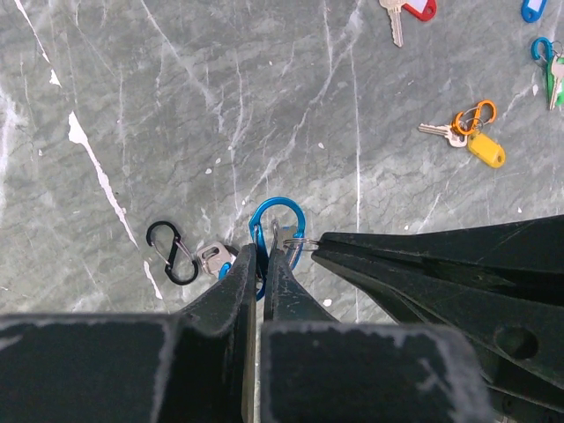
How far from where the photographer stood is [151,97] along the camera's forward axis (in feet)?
0.808

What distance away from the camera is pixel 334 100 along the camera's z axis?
0.285 meters

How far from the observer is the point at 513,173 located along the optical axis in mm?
342

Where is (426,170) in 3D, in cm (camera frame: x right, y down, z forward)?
(13.3, -3.9, 31.3)

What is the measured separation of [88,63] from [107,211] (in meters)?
0.103

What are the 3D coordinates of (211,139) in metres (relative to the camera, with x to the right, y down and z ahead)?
(-0.052, -0.056, 0.259)

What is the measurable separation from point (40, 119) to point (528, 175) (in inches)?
16.91

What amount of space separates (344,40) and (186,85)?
5.33 inches

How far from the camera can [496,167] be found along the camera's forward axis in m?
0.335

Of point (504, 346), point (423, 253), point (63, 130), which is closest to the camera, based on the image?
point (504, 346)

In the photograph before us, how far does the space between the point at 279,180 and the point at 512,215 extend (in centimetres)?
24.5

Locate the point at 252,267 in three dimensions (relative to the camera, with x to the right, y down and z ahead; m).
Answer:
(-0.010, 0.018, 0.115)

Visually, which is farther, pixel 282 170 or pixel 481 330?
pixel 282 170

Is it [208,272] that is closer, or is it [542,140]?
[208,272]

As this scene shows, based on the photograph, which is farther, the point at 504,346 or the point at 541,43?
the point at 541,43

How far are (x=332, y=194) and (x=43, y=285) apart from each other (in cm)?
22.2

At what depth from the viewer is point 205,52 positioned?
0.255m

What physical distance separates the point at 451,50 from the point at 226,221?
0.258 meters

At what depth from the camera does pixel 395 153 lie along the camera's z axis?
0.303 metres

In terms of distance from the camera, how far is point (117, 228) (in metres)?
0.244

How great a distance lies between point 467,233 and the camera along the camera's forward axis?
0.362ft

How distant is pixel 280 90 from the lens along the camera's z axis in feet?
0.893

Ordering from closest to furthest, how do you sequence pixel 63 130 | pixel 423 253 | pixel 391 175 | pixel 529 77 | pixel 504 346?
pixel 504 346, pixel 423 253, pixel 63 130, pixel 391 175, pixel 529 77
